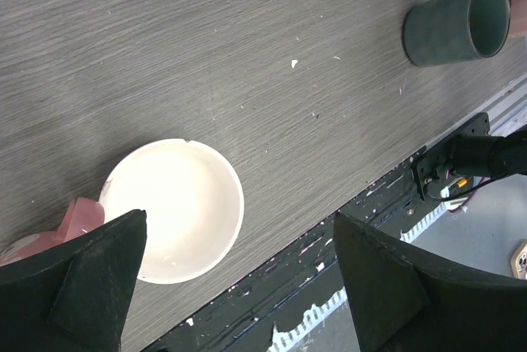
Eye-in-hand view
Operator: The white bowl near (174, 180) is fixed in place; which horizontal direction should the dark green cup be shifted to reach it?
Robot: left
Operator: Determine whether the white bowl near (174, 180) is down or up from the dark green cup in the image.
Robot: down
